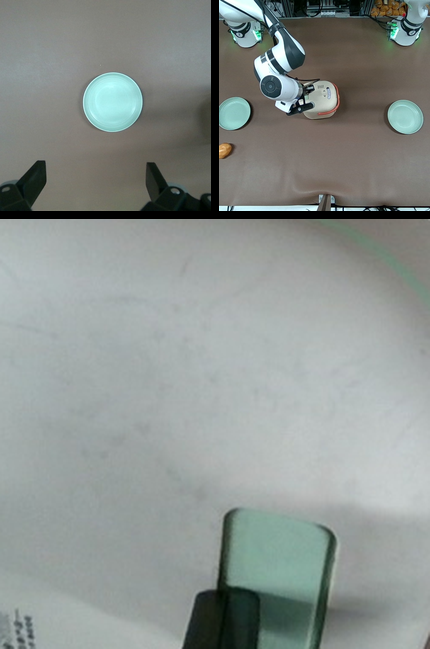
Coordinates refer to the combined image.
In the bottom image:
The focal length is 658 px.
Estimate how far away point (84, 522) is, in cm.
15.9
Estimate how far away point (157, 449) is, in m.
0.145
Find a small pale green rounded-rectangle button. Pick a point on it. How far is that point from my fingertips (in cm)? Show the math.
Where the fingertips would meet: pixel (233, 612), depth: about 15.5 cm
Small pale green rounded-rectangle button: pixel (284, 563), depth: about 14.8 cm
Ahead = object depth - fingertip depth = 14.8 - 15.5 = -0.7 cm
Right of the fingertips: about 1.2 cm
Down from the fingertips: about -1.3 cm
Straight-line distance = sqrt(ahead^2 + right^2 + down^2) = sqrt((-0.7)^2 + 1.2^2 + (-1.3)^2) = 1.9 cm
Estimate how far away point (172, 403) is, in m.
0.140
